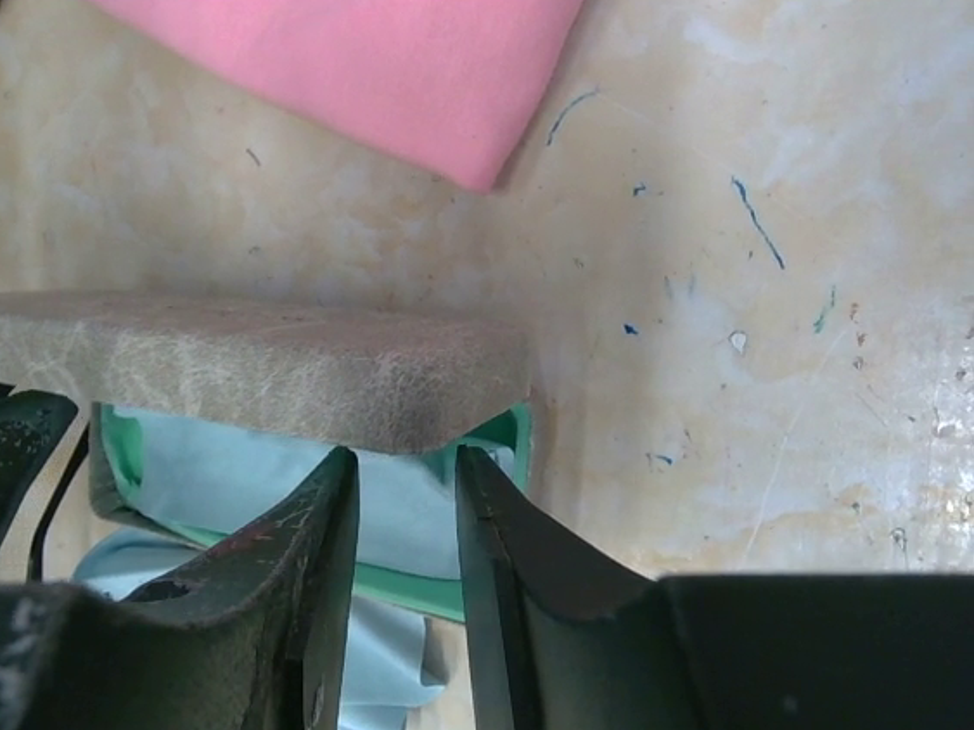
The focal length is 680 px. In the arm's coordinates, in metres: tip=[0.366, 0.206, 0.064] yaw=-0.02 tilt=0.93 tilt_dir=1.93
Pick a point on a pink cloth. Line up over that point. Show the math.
Pink cloth: pixel (421, 51)
Where the gripper would land: (489, 433)
Gap right in the image ≈ -0.010 m
Gap up in the image ≈ 0.100 m
Image right, in the arm's axes = (cos(yaw), sin(yaw)) = (cos(-0.02), sin(-0.02)) = (1.000, -0.020)
Image up, in the arm's axes = (-sin(yaw), cos(yaw)) = (0.020, 1.000)
Move = gap right × image right + gap up × image up = -0.010 × (1.000, -0.020) + 0.100 × (0.020, 1.000) = (-0.008, 0.100) m
Target = tip + move = (0.366, 0.206) + (-0.008, 0.100) = (0.358, 0.306) m
Distance to move = √((-0.008)² + 0.100²) = 0.100 m
Lined up already (within 0.02 m)? 0.100 ≥ 0.02, so no
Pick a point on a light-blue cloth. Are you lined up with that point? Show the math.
Light-blue cloth: pixel (386, 682)
Where the gripper would land: (489, 433)
Gap right in the image ≈ -0.032 m
Gap up in the image ≈ -0.079 m
Image right, in the arm's axes = (cos(yaw), sin(yaw)) = (cos(-0.02), sin(-0.02)) = (1.000, -0.020)
Image up, in the arm's axes = (-sin(yaw), cos(yaw)) = (0.020, 1.000)
Move = gap right × image right + gap up × image up = -0.032 × (1.000, -0.020) + (-0.079) × (0.020, 1.000) = (-0.034, -0.078) m
Target = tip + move = (0.366, 0.206) + (-0.034, -0.078) = (0.332, 0.128) m
Distance to move = √((-0.034)² + (-0.078)²) = 0.085 m
Lined up (within 0.02 m)? 0.085 ≥ 0.02, so no
